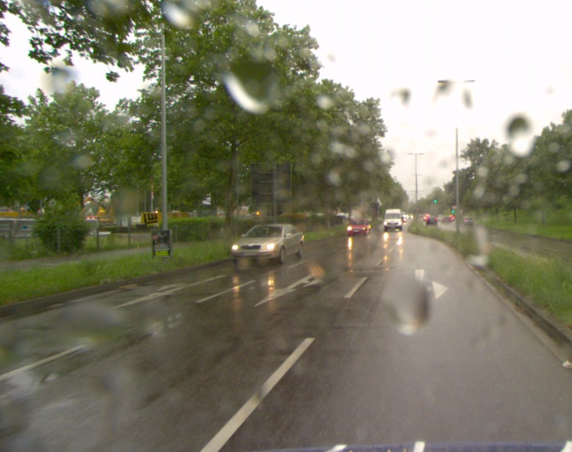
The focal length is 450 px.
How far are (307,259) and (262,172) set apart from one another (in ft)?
41.4

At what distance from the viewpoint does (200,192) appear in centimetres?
4950

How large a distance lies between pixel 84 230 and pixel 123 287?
14658 millimetres

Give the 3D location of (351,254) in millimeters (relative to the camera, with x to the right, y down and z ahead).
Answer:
(3061, 1283, 20455)

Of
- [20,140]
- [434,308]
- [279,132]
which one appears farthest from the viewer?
[279,132]

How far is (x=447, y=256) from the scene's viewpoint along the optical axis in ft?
56.0

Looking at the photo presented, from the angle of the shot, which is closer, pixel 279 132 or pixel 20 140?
pixel 20 140

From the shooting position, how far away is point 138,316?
9447 mm

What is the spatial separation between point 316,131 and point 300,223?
144 feet

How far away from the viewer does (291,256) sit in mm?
18031

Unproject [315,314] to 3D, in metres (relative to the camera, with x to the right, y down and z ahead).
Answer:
(0.59, 1.58, 8.26)

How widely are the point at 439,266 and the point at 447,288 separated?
3941 millimetres

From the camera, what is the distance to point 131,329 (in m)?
8.34

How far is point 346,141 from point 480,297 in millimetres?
34358

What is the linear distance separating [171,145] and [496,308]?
18641mm

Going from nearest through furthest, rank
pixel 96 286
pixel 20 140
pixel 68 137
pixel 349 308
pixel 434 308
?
pixel 434 308 → pixel 349 308 → pixel 96 286 → pixel 20 140 → pixel 68 137

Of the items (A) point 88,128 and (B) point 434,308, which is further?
(A) point 88,128

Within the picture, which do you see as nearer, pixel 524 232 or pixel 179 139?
pixel 179 139

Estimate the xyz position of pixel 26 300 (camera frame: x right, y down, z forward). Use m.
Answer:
(-4.80, 1.46, 10.83)

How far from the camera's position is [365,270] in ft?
46.7

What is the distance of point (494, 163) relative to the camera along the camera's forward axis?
6008 centimetres

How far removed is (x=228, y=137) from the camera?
77.6 feet

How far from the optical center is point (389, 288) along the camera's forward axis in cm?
1031
